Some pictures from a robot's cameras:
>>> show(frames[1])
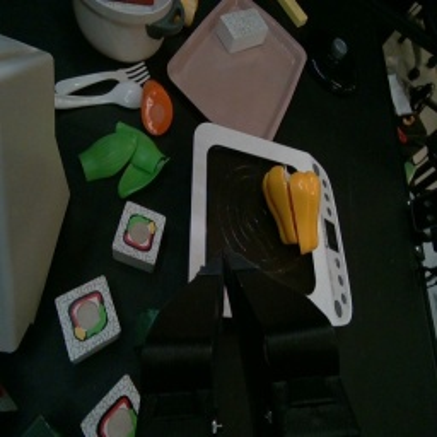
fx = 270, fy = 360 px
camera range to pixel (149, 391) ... 0.070 m
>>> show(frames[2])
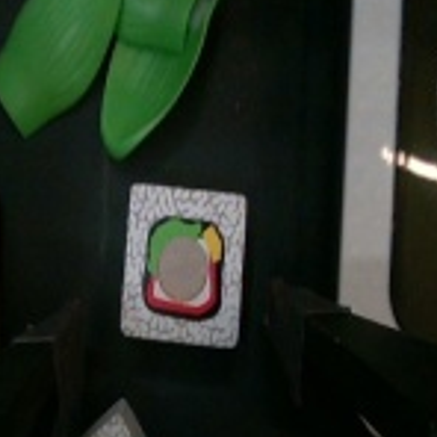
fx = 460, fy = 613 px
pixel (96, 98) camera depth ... 0.168 m
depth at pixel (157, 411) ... 0.162 m
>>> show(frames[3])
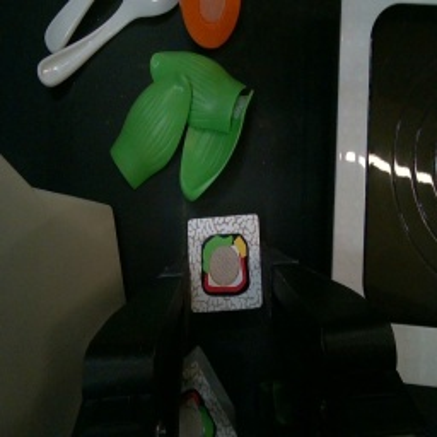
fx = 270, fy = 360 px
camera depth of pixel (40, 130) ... 0.165 m
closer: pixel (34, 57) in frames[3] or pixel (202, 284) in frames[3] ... pixel (202, 284) in frames[3]
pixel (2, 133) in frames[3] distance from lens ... 0.166 m
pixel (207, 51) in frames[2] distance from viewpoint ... 0.172 m
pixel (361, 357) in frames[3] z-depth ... 0.071 m
